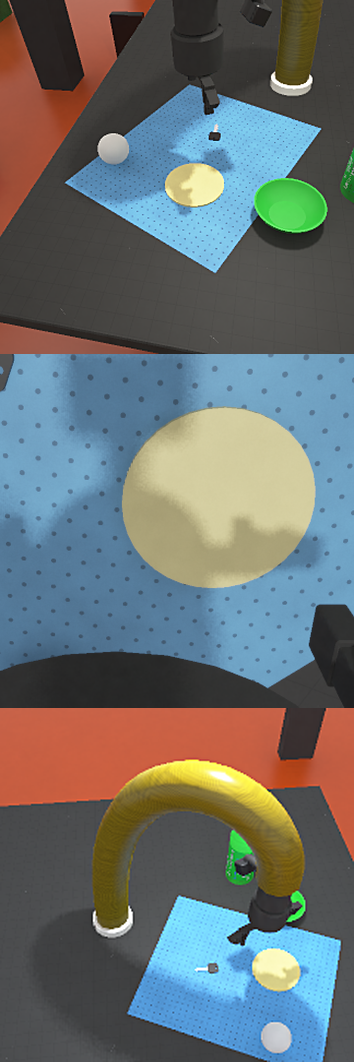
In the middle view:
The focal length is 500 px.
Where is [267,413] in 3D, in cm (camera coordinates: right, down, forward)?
(4.5, -5.9, 25.2)

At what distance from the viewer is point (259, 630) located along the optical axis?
0.307 meters

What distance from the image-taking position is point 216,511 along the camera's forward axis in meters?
0.268

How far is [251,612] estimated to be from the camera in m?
0.301

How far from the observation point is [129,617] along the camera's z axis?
11.69 inches

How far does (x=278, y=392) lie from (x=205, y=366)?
3.8 centimetres

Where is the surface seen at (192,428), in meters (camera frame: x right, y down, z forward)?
(0.007, -0.051, 0.249)

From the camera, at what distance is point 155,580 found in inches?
11.32

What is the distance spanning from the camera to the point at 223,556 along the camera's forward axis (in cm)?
28.0

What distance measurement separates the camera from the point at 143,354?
23.6cm

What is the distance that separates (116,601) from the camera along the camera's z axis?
0.957 feet

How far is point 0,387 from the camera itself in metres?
0.234

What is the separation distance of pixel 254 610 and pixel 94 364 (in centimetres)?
16.6

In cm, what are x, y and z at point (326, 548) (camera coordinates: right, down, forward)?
(8.3, 1.0, 28.6)

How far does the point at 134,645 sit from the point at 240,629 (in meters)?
0.066
